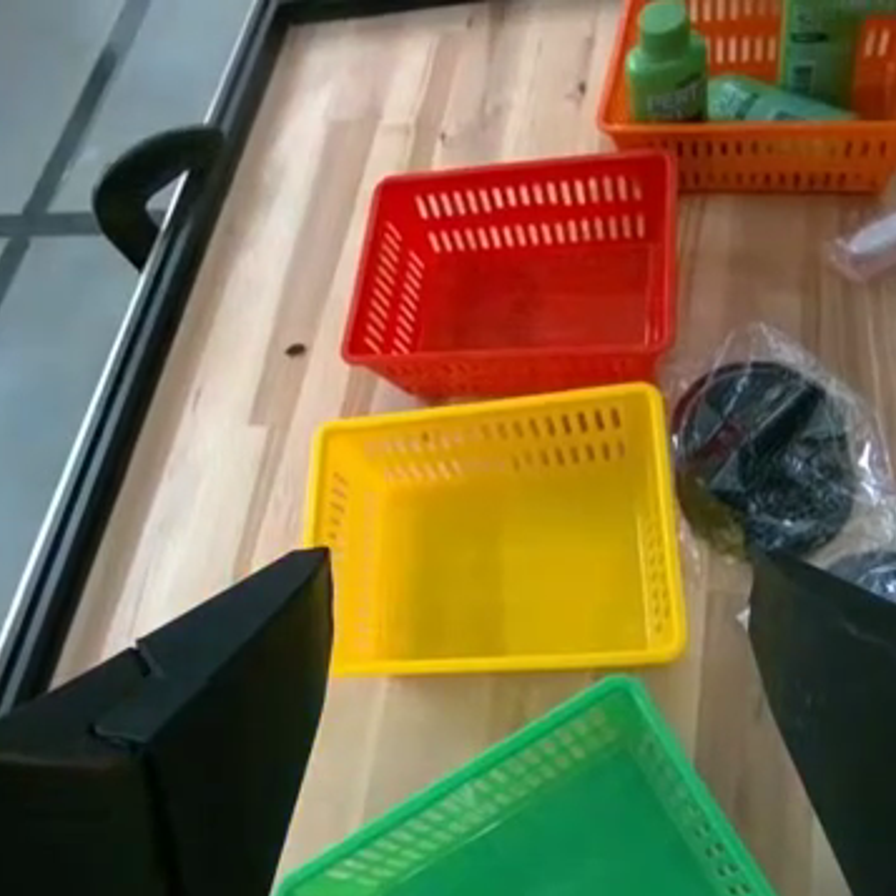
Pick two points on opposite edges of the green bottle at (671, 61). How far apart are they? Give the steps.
True size ≈ 3.7 cm
Edges: (626, 61), (706, 61)
Size in the image = 706 − 626 = 80 px
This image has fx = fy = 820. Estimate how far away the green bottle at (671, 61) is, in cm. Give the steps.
Distance = focal length × true size ÷ size in the image = 820 × 3.7 ÷ 80 = 37.9 cm
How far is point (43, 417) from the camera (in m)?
1.660
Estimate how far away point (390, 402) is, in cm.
43.0
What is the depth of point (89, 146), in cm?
203.2
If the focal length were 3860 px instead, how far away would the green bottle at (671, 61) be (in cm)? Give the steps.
Distance = focal length × true size ÷ size in the image = 3860 × 3.7 ÷ 80 = 178.5 cm
